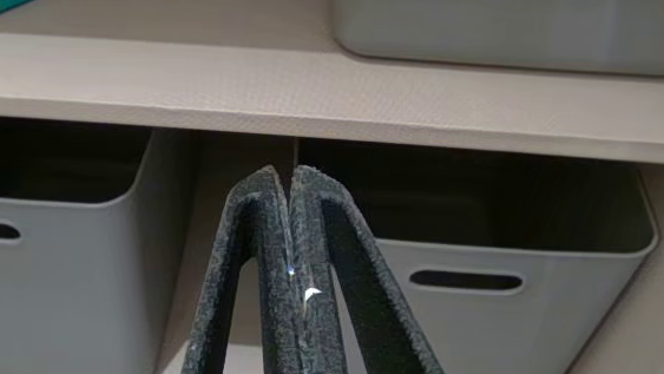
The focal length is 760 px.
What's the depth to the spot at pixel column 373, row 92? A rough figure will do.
47 centimeters.
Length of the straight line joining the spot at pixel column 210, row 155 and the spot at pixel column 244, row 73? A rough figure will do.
44 centimeters.
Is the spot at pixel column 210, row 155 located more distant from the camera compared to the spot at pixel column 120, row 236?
Yep.
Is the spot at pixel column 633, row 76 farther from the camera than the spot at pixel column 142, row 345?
Nope.
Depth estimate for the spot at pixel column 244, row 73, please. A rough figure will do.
47 centimeters.
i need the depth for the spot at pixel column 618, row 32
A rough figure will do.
47 centimeters.
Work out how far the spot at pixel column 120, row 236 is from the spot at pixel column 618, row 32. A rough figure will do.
36 centimeters.
